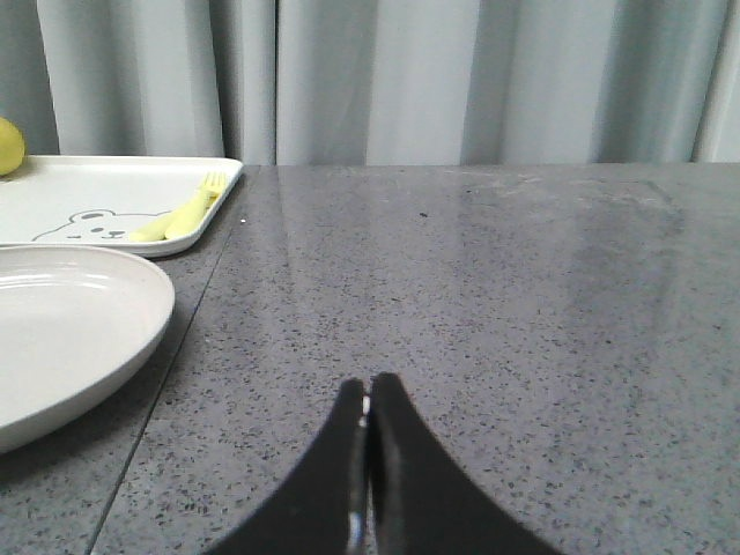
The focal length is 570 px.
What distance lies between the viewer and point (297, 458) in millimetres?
236

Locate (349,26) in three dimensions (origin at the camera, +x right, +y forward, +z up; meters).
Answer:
(-0.019, 0.659, 0.274)

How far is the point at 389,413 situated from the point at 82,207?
50.3cm

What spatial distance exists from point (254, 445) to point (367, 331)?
0.11m

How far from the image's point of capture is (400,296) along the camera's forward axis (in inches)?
14.71

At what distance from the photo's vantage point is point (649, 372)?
297 millimetres

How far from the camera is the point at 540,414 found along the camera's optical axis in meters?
0.26

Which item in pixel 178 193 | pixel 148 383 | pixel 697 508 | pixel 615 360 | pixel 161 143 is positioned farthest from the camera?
pixel 161 143

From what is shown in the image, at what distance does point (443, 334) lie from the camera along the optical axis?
329 mm

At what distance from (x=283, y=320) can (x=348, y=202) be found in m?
0.24

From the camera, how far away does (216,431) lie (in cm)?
25.0

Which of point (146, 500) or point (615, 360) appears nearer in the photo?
point (146, 500)

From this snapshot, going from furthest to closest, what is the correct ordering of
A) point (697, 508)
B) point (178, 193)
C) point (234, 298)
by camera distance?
point (178, 193) → point (234, 298) → point (697, 508)

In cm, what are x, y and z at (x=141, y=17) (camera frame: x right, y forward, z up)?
(-24.6, 62.8, 26.9)

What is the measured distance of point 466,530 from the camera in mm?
64

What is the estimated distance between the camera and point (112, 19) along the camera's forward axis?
65.3 cm

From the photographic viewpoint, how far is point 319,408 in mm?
265

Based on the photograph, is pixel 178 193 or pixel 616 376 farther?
pixel 178 193

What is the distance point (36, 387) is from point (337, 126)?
1.664 ft

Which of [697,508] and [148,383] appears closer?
[697,508]

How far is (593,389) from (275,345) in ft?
0.55

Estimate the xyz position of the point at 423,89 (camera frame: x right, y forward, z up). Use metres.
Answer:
(0.069, 0.685, 0.210)
